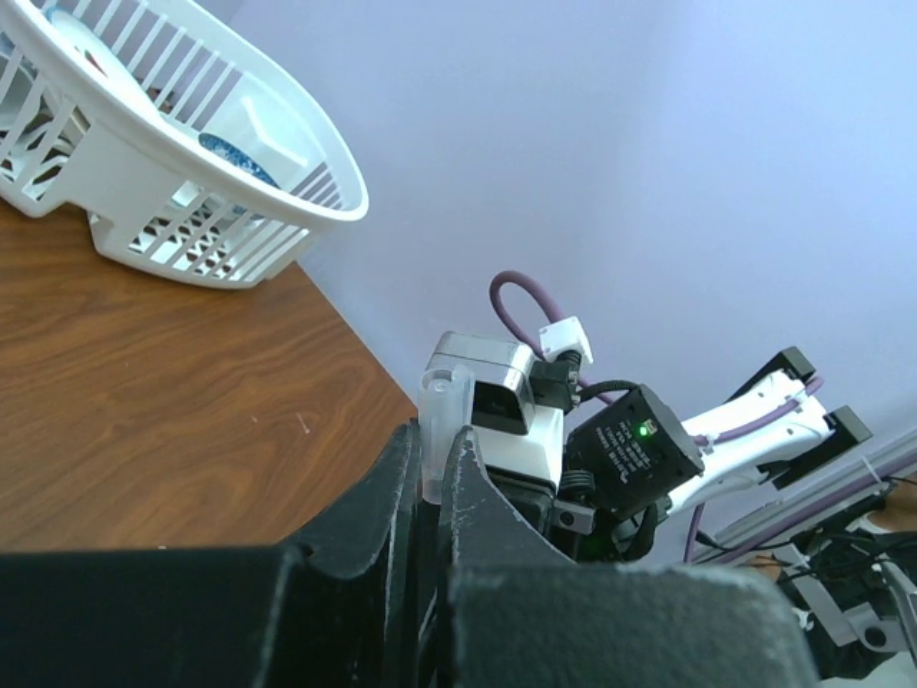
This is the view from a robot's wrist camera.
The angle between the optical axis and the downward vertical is 71°.
